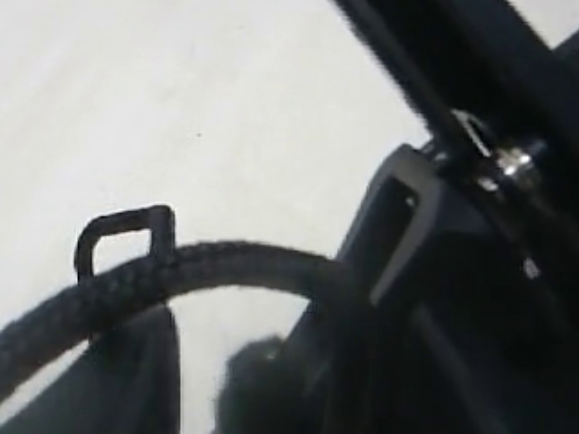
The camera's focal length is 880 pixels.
Is the point at (457, 276) at a shallower depth than the point at (417, 132)?
A. No
B. Yes
B
How far does the camera sit from the point at (224, 22)?
A. 129 centimetres
B. 625 centimetres
C. 284 centimetres
D. 59 centimetres
D
Give the depth of the point at (231, 54) relative to the camera.
A. 17 centimetres
B. 31 centimetres
C. 56 centimetres
C
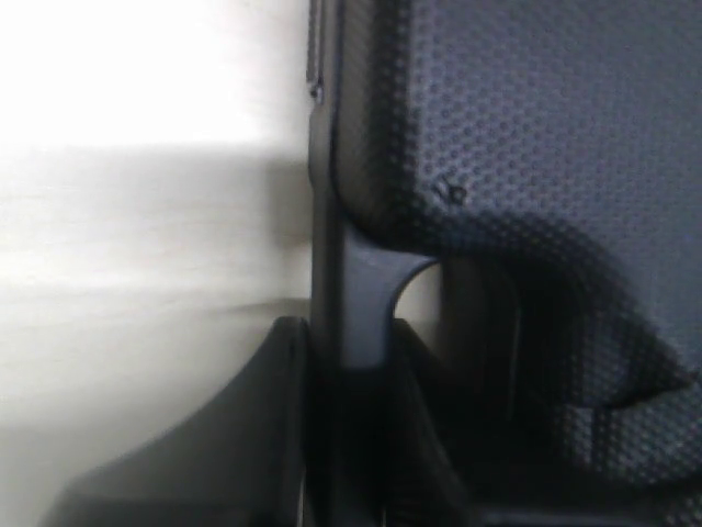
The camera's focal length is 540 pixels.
Is the point at (203, 416) at a shallower depth than the point at (365, 448)?
A. No
B. Yes
B
How far does the camera sit from the point at (474, 445)?
A. 4 centimetres
B. 7 centimetres
B
Give the depth of the point at (494, 289) relative to the camera.
A. 2 centimetres
B. 11 centimetres
C. 3 centimetres
D. 6 centimetres
B
